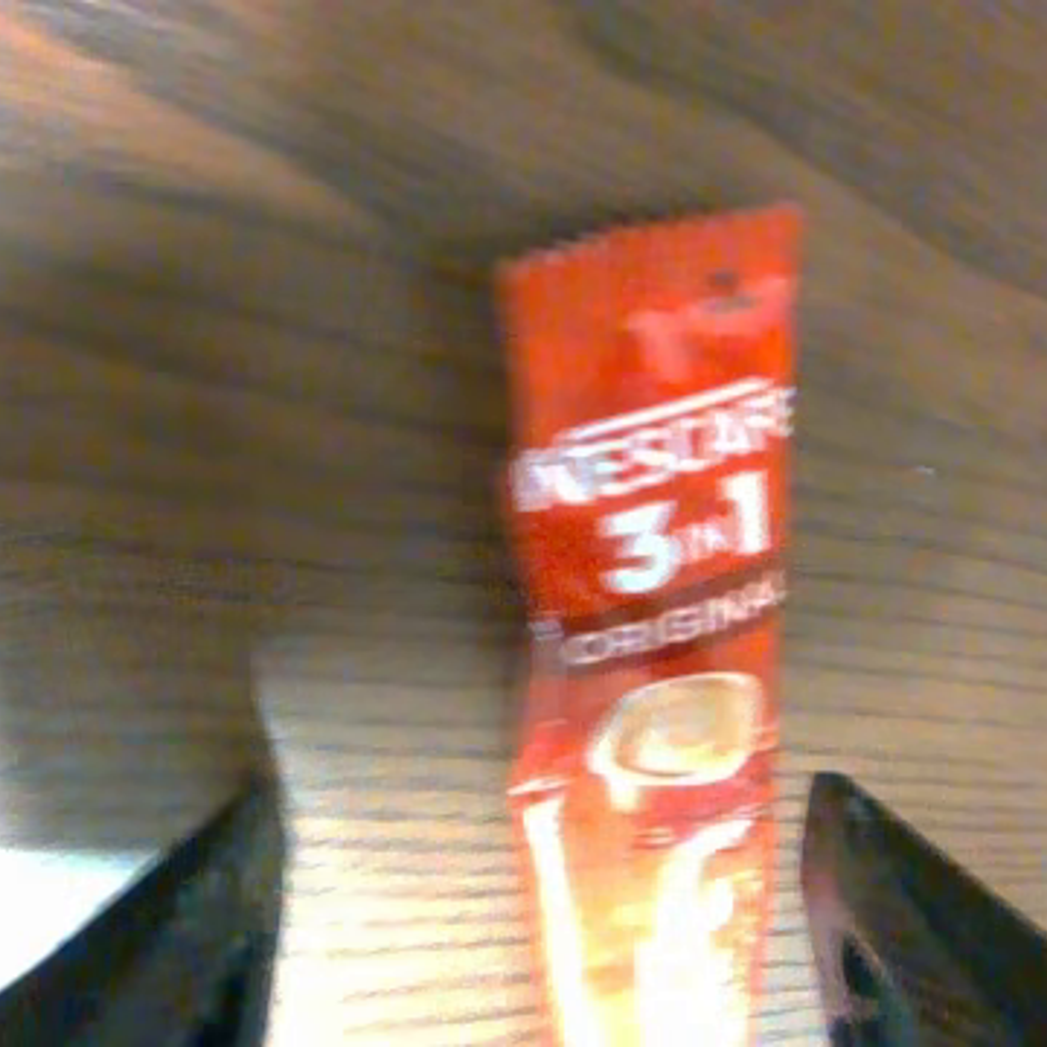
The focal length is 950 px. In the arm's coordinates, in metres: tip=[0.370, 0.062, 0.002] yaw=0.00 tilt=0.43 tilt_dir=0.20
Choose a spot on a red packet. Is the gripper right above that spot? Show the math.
Red packet: at (650, 306)
Spot straight below the gripper: (512, 856)
Offset right in the picture: about 0.010 m
Offset up in the picture: about 0.055 m
Picture right, in the arm's axes = (cos(yaw), sin(yaw)) = (cos(0.00), sin(0.00)) = (1.000, 0.000)
Picture up, in the arm's axes = (-sin(yaw), cos(yaw)) = (0.000, 1.000)
Move = offset right * picture right + offset up * picture up = 0.010 * (1.000, 0.000) + 0.055 * (0.000, 1.000) = (0.010, 0.055) m
Goal = tip + move = (0.370, 0.062) + (0.010, 0.055) = (0.380, 0.117) m
Distance to move = sqrt(0.010^2 + 0.055^2) = 0.056 m
Lined up (within 0.02 m)? 0.056 >= 0.02, so no
